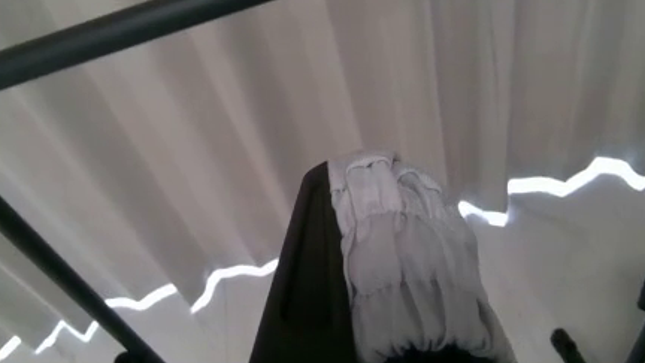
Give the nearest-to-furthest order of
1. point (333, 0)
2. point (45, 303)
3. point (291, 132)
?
point (333, 0)
point (291, 132)
point (45, 303)

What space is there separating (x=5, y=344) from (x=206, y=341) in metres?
0.705

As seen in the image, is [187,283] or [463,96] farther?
[187,283]

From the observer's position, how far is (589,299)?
49.68 inches

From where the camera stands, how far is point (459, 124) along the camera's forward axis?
1.274 m

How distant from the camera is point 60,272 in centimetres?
48.6

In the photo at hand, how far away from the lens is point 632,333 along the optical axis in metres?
1.174

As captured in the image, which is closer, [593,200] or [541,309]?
[541,309]

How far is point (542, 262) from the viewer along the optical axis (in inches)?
53.72

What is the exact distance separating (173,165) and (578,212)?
115.7 cm

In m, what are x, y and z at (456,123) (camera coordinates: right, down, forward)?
(0.344, -0.149, 1.268)

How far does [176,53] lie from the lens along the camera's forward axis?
101.5 cm

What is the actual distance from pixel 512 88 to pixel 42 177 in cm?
118.2

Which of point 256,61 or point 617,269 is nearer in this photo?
point 256,61

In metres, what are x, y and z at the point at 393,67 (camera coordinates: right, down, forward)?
(0.164, -0.261, 1.135)

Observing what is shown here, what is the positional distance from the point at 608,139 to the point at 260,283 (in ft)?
3.656

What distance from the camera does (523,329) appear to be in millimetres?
1247

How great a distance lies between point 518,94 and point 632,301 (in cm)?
58.7

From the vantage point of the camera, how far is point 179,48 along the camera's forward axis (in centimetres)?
101.0

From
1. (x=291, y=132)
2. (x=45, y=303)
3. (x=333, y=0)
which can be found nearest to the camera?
(x=333, y=0)

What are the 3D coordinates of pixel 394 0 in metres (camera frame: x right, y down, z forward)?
(0.151, -0.376, 1.024)

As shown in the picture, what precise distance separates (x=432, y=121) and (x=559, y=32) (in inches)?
13.67

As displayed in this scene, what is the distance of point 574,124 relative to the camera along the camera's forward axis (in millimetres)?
1356
